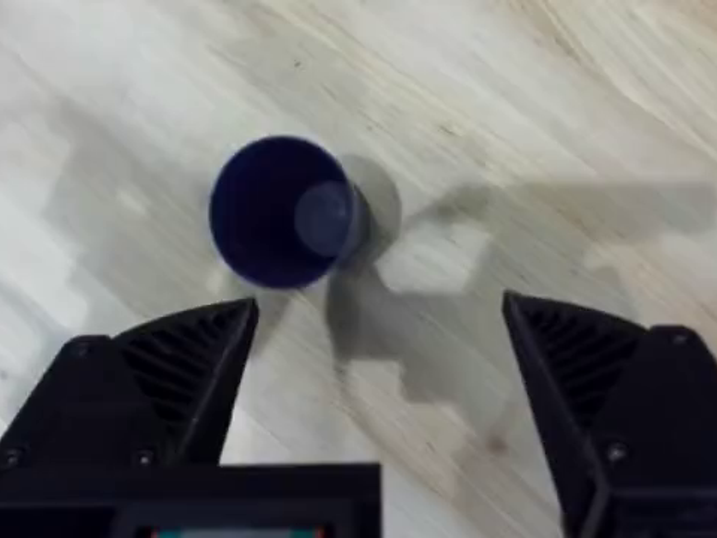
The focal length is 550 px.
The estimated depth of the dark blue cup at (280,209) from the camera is 14 inches.
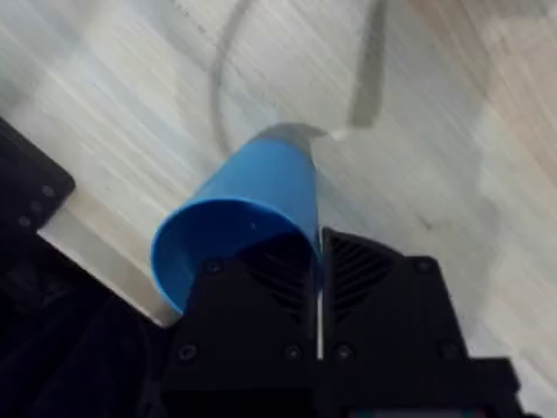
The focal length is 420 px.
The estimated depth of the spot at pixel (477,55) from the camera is 8 inches.
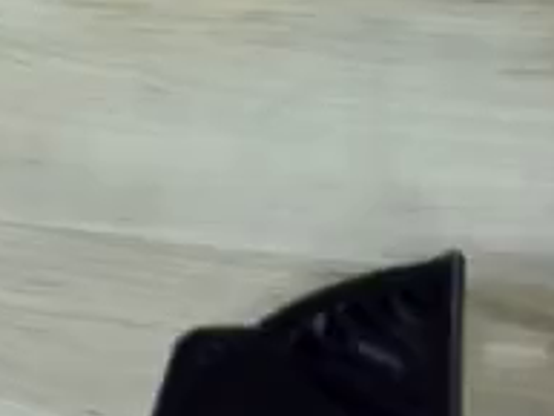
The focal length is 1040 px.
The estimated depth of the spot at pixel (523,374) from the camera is 17 inches.
